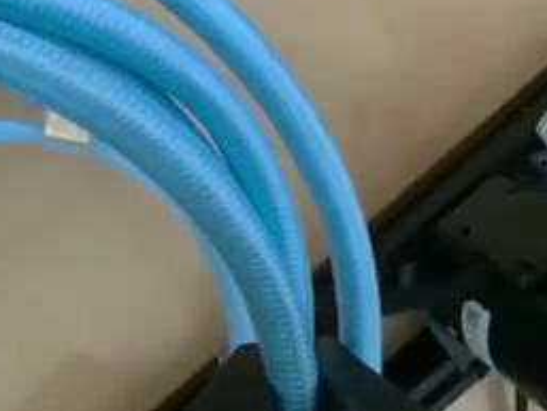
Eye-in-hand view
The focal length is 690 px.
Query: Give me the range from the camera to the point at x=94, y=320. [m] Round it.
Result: 0.22 m
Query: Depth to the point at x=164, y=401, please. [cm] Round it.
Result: 24 cm
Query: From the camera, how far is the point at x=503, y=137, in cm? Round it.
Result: 25 cm
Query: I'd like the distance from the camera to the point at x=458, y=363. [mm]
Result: 269 mm
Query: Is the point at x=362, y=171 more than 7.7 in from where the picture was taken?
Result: yes
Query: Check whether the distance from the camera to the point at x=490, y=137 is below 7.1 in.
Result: no
